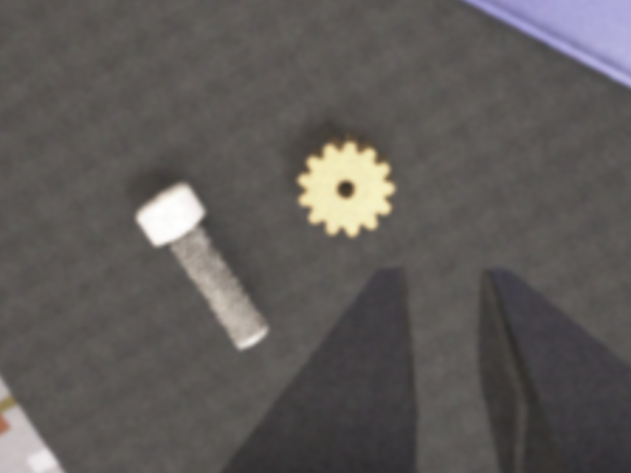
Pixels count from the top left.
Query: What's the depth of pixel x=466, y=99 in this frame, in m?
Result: 0.422 metres
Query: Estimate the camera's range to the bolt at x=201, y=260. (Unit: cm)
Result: 43.3 centimetres
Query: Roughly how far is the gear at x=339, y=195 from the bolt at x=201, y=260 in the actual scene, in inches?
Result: 2.6 inches
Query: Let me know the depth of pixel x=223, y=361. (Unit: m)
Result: 0.465 metres
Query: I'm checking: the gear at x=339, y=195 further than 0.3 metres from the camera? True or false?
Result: true
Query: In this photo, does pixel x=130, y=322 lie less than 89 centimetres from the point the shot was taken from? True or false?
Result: true
